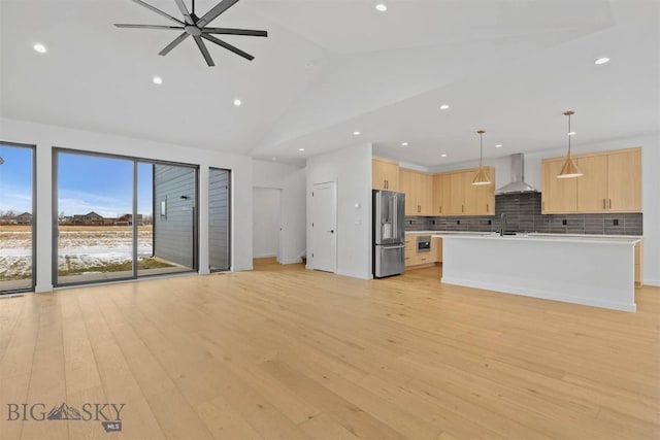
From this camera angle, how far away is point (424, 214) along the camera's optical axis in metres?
8.58

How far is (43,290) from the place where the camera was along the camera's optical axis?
16.4 feet

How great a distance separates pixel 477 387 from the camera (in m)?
2.12

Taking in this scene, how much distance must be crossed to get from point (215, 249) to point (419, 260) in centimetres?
500

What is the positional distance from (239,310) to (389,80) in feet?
11.8

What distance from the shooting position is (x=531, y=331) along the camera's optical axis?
320 cm

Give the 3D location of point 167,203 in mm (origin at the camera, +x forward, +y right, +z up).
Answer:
(7426, -3891, 395)

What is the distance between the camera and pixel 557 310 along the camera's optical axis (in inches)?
155

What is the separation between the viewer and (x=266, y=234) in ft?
31.9

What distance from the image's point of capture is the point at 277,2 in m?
3.29

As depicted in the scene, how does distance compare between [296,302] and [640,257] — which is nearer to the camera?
[296,302]

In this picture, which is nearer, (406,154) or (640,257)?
(640,257)

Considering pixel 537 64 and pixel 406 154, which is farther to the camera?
pixel 406 154

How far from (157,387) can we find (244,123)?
202 inches

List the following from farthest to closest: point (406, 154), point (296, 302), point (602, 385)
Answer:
1. point (406, 154)
2. point (296, 302)
3. point (602, 385)

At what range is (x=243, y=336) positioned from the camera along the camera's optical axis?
3068 mm

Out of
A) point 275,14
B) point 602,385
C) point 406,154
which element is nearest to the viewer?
point 602,385

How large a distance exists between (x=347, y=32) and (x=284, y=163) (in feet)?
16.9

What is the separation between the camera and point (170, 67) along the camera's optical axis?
15.0 feet

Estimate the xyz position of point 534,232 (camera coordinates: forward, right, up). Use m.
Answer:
(6.98, 4.61, -0.28)

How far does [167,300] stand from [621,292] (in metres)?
6.12

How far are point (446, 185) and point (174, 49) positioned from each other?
6.90 metres

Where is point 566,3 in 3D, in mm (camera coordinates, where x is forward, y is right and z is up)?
(2484, 1897, 1736)
